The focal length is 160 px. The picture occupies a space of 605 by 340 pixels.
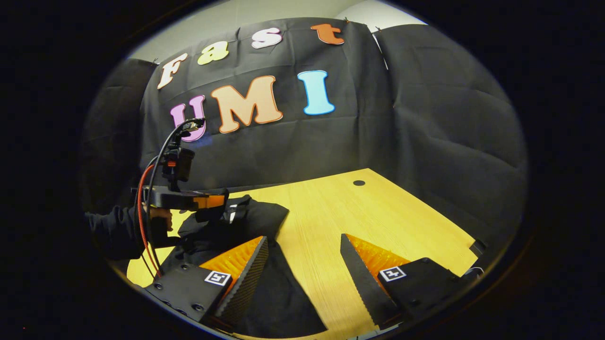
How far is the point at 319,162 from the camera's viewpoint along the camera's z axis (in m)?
0.84

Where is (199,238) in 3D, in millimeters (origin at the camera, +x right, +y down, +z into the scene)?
(-297, 182, 364)

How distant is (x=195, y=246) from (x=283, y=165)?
64.4cm

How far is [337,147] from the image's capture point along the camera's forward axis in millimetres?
804

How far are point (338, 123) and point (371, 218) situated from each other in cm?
58.7

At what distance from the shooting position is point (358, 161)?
84.0 cm

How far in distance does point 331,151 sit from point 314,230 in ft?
1.82

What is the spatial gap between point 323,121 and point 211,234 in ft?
2.49

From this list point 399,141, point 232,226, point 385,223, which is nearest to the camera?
point 385,223

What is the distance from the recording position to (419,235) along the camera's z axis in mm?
295

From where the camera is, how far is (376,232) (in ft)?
1.14

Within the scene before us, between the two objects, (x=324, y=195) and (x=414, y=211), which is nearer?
(x=414, y=211)

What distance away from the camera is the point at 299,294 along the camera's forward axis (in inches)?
8.57

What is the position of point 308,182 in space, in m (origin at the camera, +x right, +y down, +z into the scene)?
(0.043, -0.010, 0.718)

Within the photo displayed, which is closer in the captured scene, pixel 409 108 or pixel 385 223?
pixel 385 223

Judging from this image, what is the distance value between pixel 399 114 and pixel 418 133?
0.589ft

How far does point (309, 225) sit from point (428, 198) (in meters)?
0.79

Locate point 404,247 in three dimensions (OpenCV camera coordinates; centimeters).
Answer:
(24.9, 16.9, 27.6)

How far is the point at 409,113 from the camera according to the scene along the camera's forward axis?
636 mm

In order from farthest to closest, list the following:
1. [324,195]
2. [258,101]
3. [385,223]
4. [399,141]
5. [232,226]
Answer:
[399,141] > [258,101] > [324,195] > [232,226] > [385,223]

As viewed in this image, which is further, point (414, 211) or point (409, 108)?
point (409, 108)

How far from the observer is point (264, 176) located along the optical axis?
2.883 ft

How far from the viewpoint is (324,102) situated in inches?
27.55
